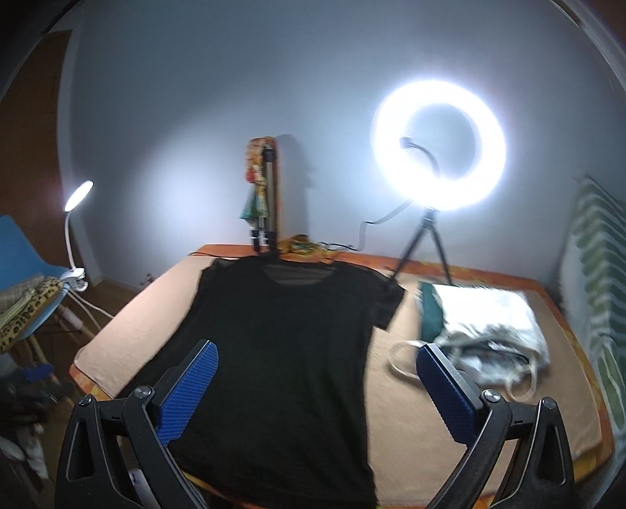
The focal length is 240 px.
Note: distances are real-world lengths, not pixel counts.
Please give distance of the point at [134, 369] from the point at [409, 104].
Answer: 74.7 centimeters
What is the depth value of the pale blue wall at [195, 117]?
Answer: 58.3 centimeters
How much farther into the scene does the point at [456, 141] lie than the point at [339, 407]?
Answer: 15.2 centimeters
